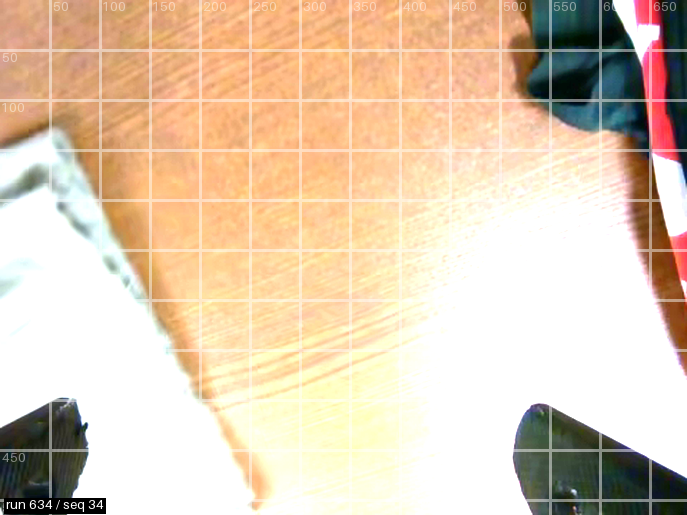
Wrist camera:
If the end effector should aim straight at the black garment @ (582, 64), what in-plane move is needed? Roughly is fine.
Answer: 0.14 metres to the right, then 0.06 metres up
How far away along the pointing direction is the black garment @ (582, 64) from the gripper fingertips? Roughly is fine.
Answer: about 0.17 metres
